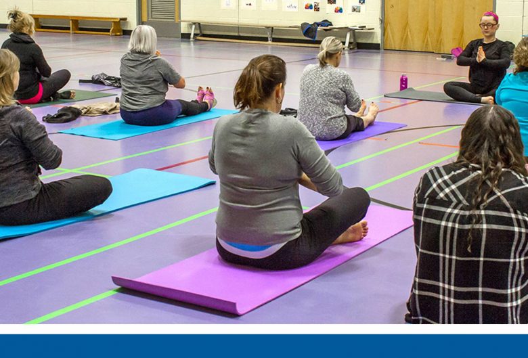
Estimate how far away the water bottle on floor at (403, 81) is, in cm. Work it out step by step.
Edges: (403, 74), (403, 90)
Real size ≈ 19.7 cm
Size in the image = 90 − 74 = 16 px
Focal length ≈ 790 px
Depth = focal length × real size / size in the image = 790 × 19.7 / 16 = 972.7 cm
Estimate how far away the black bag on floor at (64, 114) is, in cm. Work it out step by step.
Edges: (43, 121), (80, 109)
Real size ≈ 37.7 cm
Size in the image = √((80 − 43)² + (121 − 109)²) = 39 px
Depth = focal length × real size / size in the image = 790 × 37.7 / 39 = 763.7 cm
